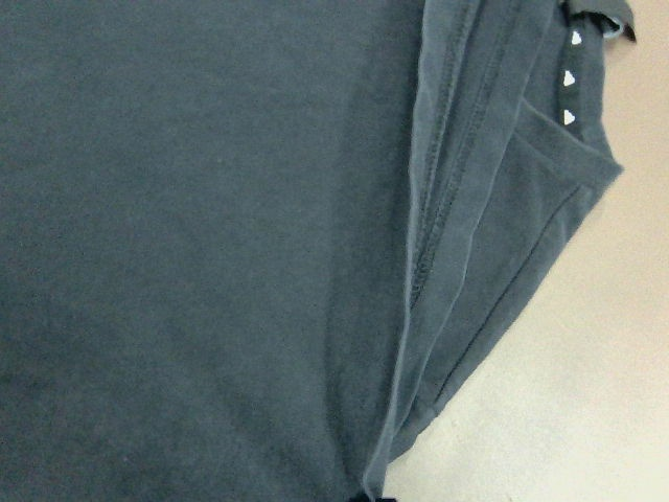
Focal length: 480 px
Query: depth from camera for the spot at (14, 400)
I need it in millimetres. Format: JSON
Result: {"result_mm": 181}
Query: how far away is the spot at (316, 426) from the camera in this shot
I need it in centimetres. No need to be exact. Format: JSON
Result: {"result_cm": 19}
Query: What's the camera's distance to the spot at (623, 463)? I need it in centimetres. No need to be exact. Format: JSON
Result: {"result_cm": 22}
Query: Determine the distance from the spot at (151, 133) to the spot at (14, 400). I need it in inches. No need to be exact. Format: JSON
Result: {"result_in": 5}
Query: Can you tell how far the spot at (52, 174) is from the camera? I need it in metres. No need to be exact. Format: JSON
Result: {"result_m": 0.21}
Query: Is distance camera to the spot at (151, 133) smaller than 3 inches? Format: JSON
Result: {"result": false}
